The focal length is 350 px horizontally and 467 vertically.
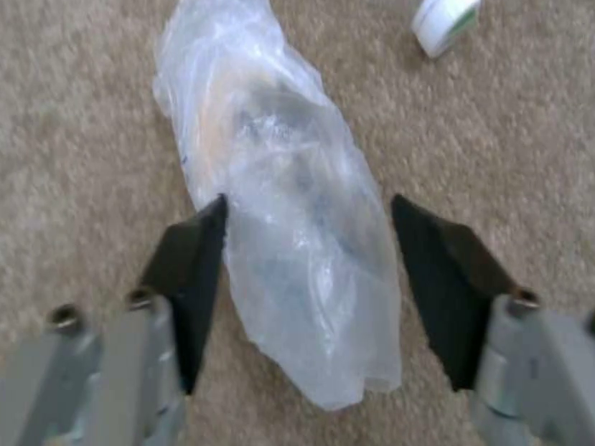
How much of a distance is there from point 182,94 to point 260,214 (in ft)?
0.186

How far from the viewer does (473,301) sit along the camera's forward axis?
87 mm

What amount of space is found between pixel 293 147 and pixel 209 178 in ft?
0.116

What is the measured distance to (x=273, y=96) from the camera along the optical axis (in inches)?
5.58

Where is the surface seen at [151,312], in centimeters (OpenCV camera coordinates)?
(-3.3, 1.5, 7.8)

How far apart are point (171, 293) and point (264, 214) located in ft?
0.177

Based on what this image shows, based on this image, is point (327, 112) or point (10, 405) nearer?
point (10, 405)

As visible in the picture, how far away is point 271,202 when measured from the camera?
0.133 meters

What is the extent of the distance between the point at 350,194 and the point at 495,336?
70mm

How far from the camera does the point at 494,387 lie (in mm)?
85

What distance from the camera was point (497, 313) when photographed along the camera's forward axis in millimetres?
82

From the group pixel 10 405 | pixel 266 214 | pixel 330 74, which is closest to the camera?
pixel 10 405

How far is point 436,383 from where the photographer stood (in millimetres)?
166

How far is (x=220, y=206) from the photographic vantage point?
12.6 centimetres

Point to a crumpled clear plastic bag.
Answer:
[289,209]

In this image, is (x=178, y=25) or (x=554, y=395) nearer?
(x=554, y=395)

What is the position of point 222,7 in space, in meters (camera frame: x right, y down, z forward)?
(-0.034, -0.072, 0.153)

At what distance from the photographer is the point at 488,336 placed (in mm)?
85
